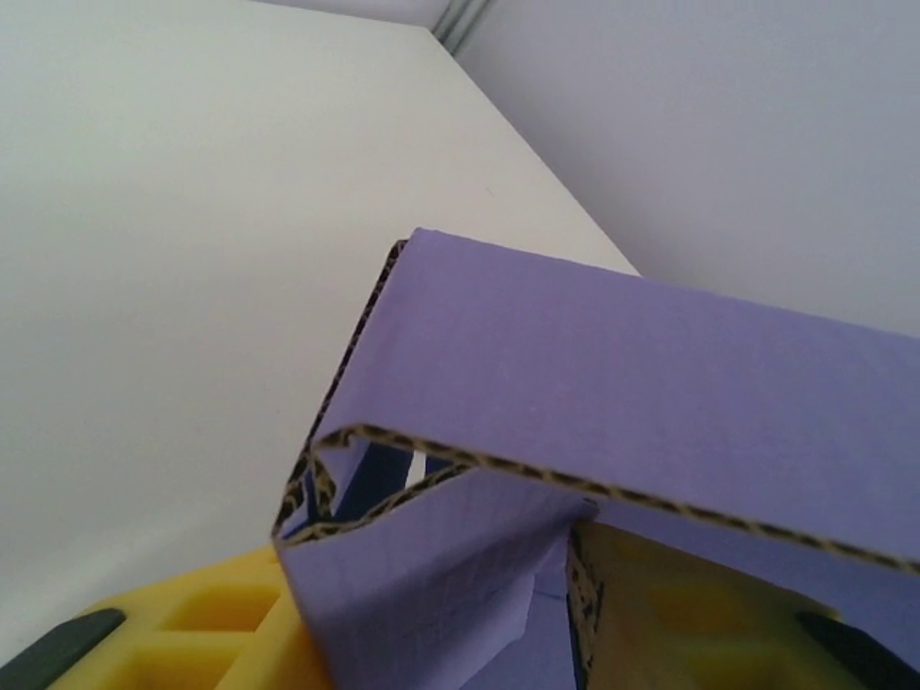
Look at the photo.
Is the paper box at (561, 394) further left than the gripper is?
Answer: Nope
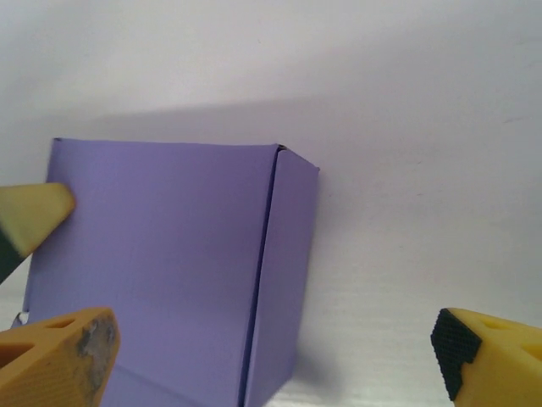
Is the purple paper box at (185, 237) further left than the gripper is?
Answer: Yep
